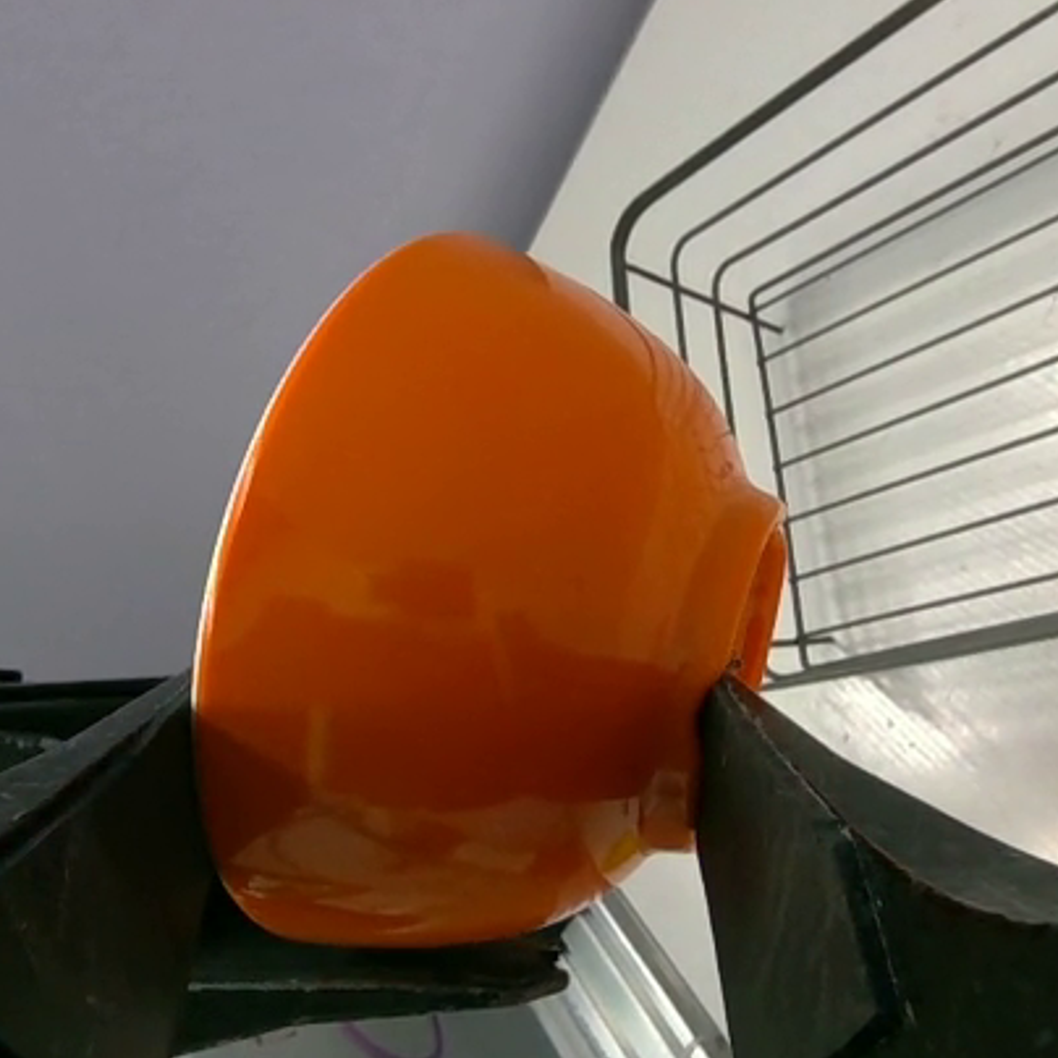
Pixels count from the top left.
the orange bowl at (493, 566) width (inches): 2.5
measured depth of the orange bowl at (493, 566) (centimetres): 12.1
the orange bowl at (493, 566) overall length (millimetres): 94
